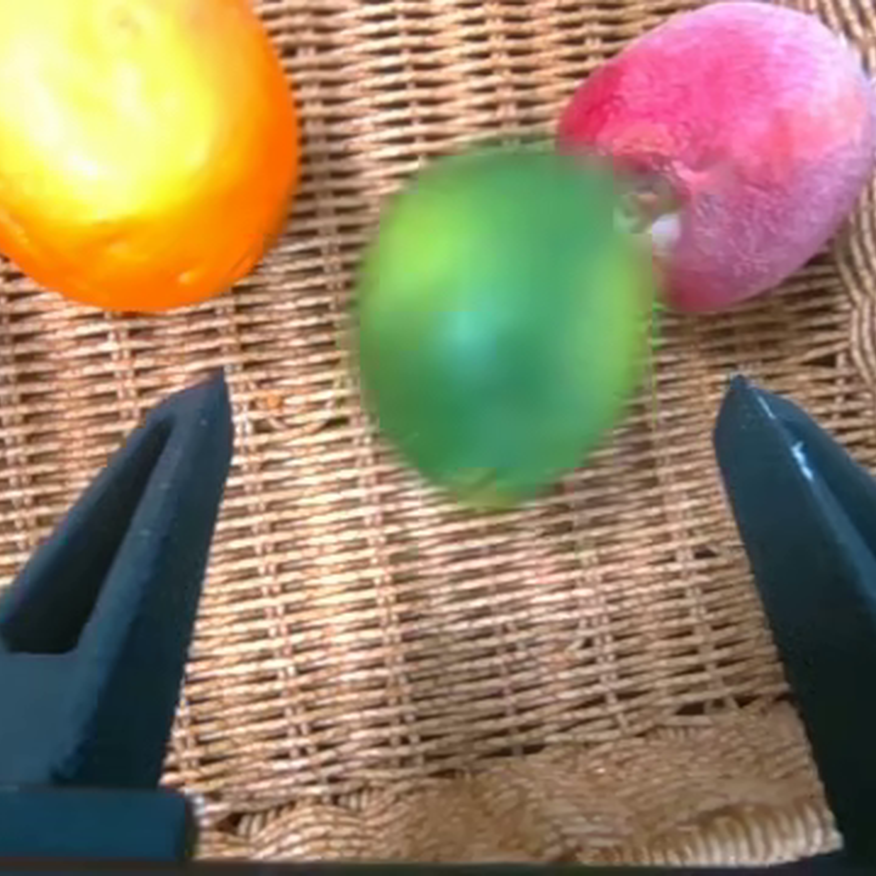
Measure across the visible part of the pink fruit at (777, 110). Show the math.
Real size ~ 5.5 cm
Edge pixels: (641, 209), (854, 56)
Apparent size = sqrt((854 - 641)**2 + (209 - 56)**2) = 262 px
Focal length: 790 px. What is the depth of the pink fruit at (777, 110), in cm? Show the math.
Distance from the camera = focal length * real size / apparent size = 790 * 5.5 / 262 = 16.6 cm
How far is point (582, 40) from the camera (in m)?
0.223
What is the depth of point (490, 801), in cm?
18.6
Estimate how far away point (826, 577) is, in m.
0.093
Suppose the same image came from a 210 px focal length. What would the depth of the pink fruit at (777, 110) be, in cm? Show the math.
Distance from the camera = focal length * real size / apparent size = 210 * 5.5 / 262 = 4.4 cm
